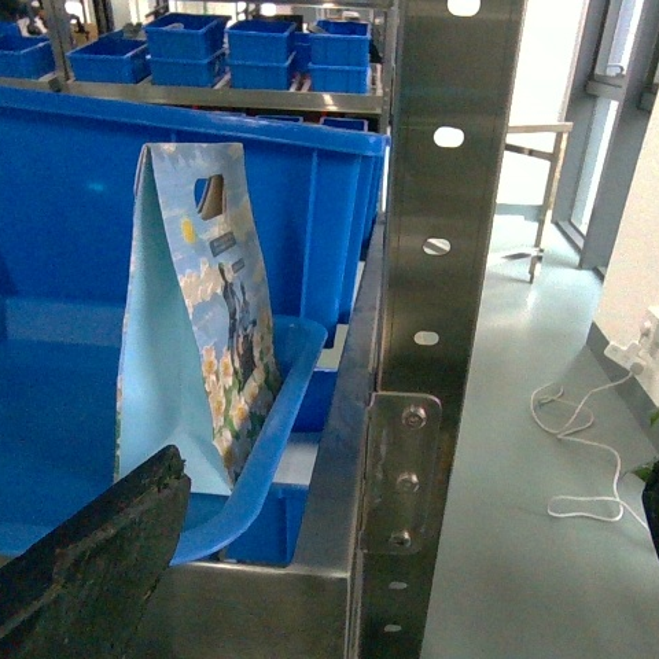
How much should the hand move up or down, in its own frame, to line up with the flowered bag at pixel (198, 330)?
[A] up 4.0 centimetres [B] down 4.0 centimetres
B
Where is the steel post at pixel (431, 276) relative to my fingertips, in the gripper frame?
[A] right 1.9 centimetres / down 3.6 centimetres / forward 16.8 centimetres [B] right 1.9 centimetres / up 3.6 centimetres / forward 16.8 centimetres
A
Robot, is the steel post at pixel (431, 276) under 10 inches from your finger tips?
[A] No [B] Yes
B
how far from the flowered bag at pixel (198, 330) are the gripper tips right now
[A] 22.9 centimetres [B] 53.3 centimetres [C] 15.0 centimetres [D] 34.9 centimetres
C
